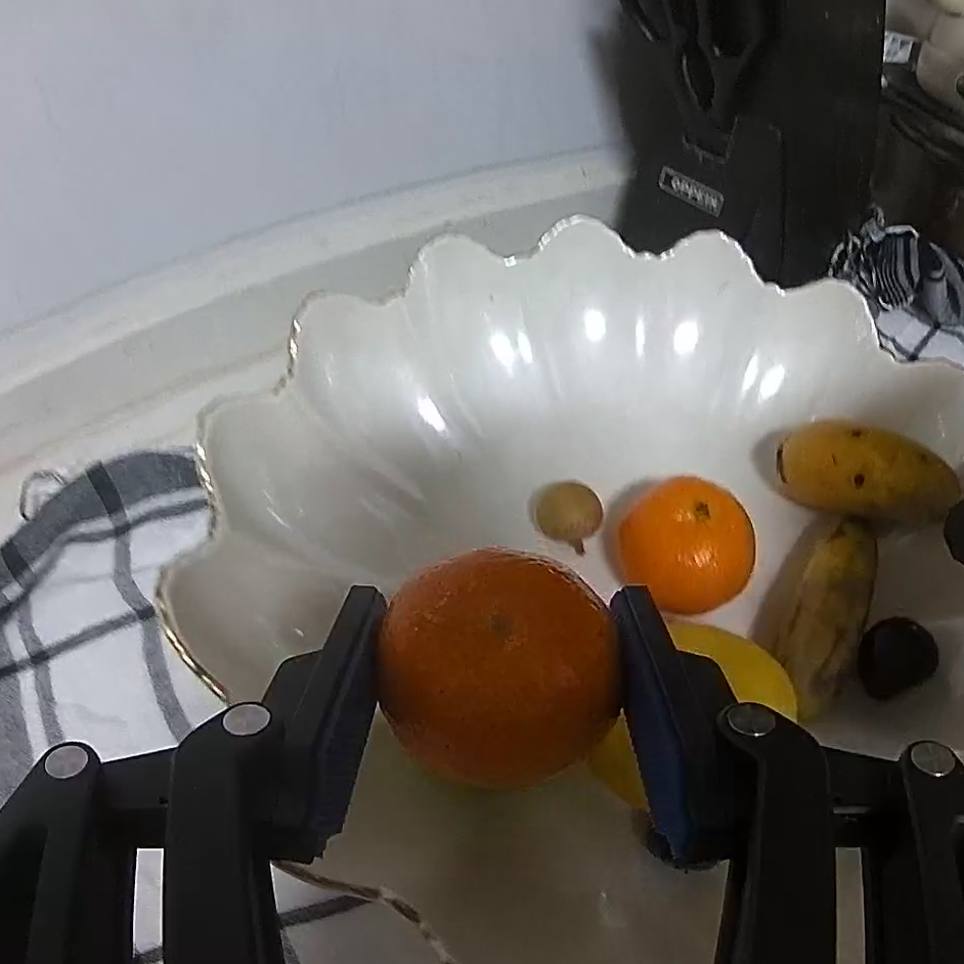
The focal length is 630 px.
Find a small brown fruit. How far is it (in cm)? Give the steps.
Position in the image: (565, 509)
Edges: (533, 495), (600, 528)
Size in the image = sqrt((600 - 533)^2 + (528 - 495)^2) = 75 px
True size ≈ 2.7 cm
Depth = focal length * true size / size in the image = 630 * 2.7 / 75 = 22.7 cm
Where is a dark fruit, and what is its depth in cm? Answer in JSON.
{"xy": [895, 656], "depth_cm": 16.7}
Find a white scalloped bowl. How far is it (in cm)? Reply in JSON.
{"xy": [607, 339], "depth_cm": 26.9}
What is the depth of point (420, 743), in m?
0.096
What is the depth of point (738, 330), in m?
0.261
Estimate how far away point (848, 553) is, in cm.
19.4
